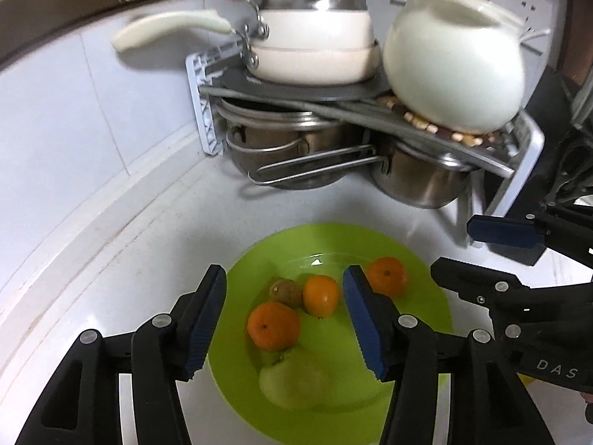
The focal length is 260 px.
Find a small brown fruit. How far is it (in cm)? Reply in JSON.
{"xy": [283, 290], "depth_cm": 21.7}
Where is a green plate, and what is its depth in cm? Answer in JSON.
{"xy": [350, 418], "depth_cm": 14.8}
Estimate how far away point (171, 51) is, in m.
0.282
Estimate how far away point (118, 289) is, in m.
0.241
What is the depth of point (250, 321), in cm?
19.2
